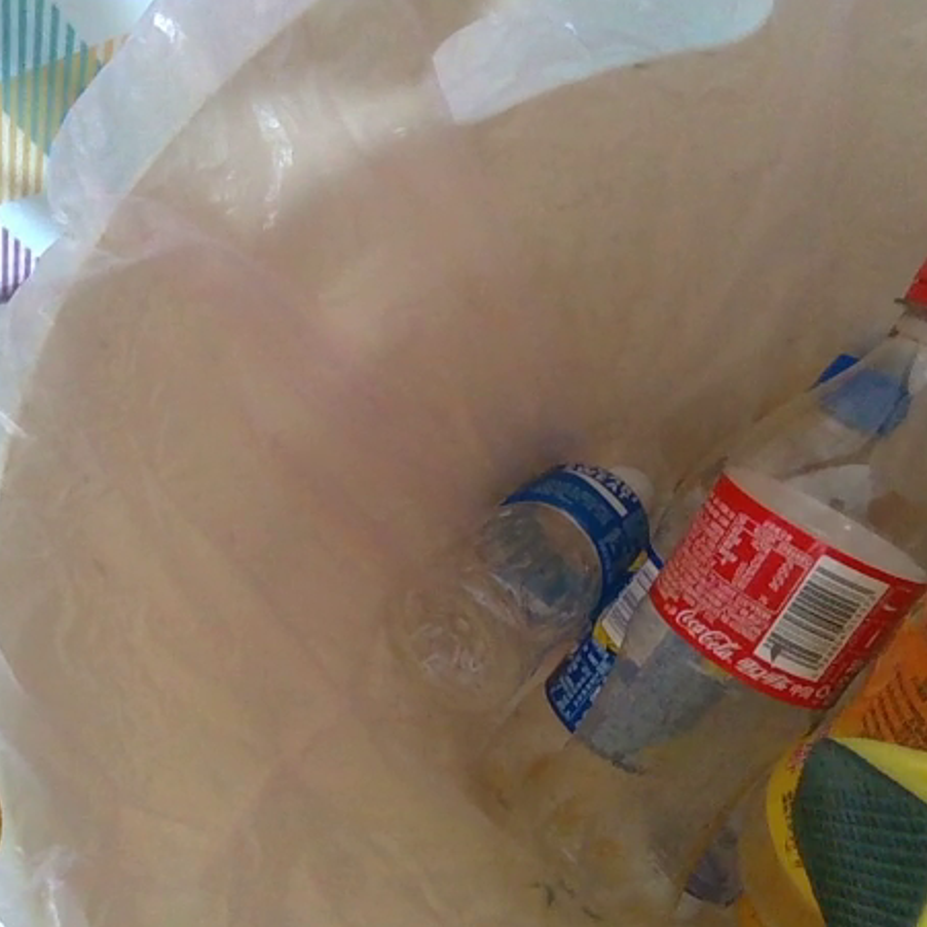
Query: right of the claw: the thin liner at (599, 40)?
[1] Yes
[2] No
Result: [1] Yes
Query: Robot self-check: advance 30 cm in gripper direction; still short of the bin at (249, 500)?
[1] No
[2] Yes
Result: [1] No
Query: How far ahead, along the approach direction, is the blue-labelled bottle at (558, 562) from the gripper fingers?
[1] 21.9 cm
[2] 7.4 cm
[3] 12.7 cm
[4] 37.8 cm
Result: [1] 21.9 cm
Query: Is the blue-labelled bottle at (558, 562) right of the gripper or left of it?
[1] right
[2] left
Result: [1] right
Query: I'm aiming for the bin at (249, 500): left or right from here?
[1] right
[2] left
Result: [2] left
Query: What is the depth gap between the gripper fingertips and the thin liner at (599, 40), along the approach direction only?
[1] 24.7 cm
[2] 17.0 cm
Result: [2] 17.0 cm
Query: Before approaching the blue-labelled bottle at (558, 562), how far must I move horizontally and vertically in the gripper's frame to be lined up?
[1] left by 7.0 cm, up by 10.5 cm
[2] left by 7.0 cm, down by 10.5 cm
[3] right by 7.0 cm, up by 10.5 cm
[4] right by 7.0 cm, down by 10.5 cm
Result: [4] right by 7.0 cm, down by 10.5 cm
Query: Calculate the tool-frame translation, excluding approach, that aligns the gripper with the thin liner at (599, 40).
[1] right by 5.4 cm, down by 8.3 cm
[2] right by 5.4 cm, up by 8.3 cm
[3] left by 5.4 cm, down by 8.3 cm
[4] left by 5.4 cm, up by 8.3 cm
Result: [2] right by 5.4 cm, up by 8.3 cm
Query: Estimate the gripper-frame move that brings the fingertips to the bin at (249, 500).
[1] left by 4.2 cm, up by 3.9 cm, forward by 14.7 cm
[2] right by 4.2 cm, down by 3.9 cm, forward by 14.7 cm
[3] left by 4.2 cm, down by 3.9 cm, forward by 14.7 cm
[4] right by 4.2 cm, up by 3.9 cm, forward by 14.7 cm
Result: [3] left by 4.2 cm, down by 3.9 cm, forward by 14.7 cm
